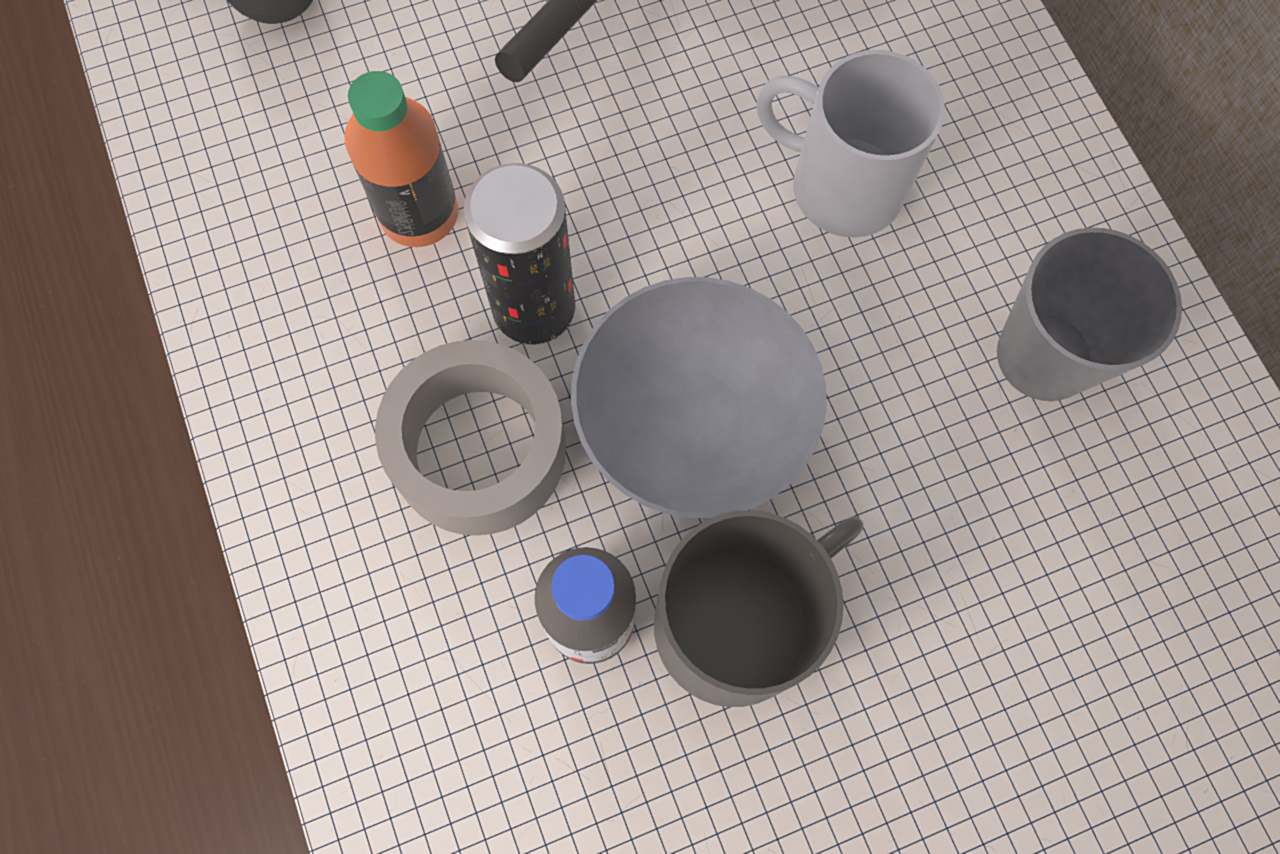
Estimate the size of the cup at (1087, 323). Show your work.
Physical size ≈ 8.7 cm
Edges: (1051, 240), (1111, 378)
Apparent size = √((1111 - 1051)² + (378 - 240)²) = 150 px
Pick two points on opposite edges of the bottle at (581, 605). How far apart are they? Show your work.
Physical size ≈ 5.0 cm
Edges: (535, 605), (635, 605)
Apparent size = 635 - 535 = 100 px
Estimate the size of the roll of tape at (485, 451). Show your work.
Physical size ≈ 11.4 cm
Edges: (415, 358), (532, 514)
Apparent size = √((532 - 415)² + (514 - 358)²) = 195 px
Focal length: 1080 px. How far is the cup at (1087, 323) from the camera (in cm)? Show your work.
Depth = focal length · physical size / apparent size = 1080 · 8.7 / 150 = 62.6 cm
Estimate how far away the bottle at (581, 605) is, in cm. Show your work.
Depth = focal length · physical size / apparent size = 1080 · 5.0 / 100 = 54.0 cm
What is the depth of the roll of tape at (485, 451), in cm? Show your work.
Depth = focal length · physical size / apparent size = 1080 · 11.4 / 195 = 63.1 cm
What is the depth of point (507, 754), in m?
0.608
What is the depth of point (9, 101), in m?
1.500
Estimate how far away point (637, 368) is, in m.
0.669
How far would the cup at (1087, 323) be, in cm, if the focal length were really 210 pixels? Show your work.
Depth = focal length · physical size / apparent size = 210 · 8.7 / 150 = 12.2 cm
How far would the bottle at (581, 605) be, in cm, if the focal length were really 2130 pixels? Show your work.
Depth = focal length · physical size / apparent size = 2130 · 5.0 / 100 = 106.5 cm
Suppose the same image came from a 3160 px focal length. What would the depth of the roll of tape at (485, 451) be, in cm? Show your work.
Depth = focal length · physical size / apparent size = 3160 · 11.4 / 195 = 184.7 cm
